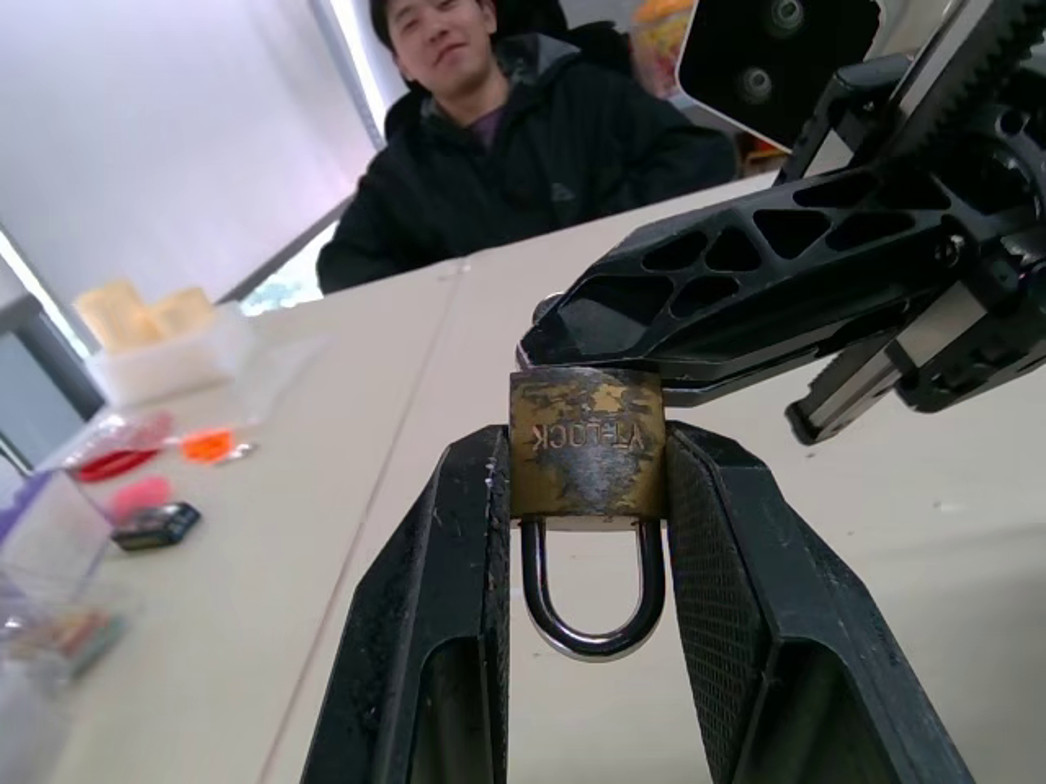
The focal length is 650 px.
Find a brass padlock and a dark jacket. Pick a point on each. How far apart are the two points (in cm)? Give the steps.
Brass padlock: pixel (585, 425), depth ≈ 9.3 cm
Dark jacket: pixel (585, 147), depth ≈ 88.8 cm
Offset across the image ≈ 35.4 cm
Depth offset = 88.8 − 9.3 = 79.5 cm
Total distance = √(offset across the image² + depth offset²) = √(35.4² + 79.5²) = 87.0 cm
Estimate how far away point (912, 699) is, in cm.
5.5
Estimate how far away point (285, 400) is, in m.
0.54
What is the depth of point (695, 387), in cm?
10.4
